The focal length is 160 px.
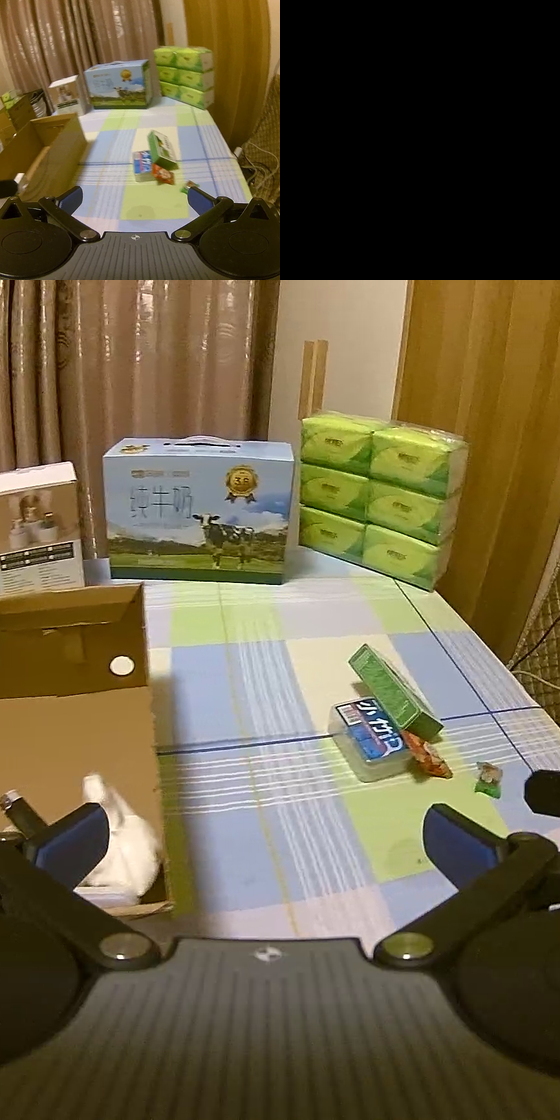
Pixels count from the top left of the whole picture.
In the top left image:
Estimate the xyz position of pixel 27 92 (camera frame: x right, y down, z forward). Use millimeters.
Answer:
(-1412, -631, 1610)

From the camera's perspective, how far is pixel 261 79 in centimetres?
68.2

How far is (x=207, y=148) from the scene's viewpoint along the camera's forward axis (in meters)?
0.461

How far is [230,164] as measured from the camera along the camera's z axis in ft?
1.313

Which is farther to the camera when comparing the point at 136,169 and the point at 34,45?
the point at 34,45

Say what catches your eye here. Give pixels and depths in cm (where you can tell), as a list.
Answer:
- clear blue-labelled case (143,165)
- small green sweet (188,186)
- open cardboard box (64,140): 40.1 cm
- green box (162,148): 41.9 cm
- red snack packet (164,173): 37.9 cm

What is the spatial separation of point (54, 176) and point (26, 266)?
357 mm

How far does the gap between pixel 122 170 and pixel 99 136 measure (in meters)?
0.205

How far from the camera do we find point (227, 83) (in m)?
0.720

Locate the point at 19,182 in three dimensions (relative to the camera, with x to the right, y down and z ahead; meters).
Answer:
(-0.361, 0.123, 0.369)

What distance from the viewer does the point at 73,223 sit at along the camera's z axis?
0.060 m

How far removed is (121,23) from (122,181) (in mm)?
1407

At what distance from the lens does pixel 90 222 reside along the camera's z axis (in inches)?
12.32

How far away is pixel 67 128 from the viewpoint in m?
0.421

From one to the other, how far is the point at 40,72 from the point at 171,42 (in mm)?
1376

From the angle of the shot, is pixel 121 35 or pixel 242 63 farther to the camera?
pixel 121 35

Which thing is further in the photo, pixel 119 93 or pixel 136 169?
pixel 119 93

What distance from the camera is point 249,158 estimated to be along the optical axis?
783mm
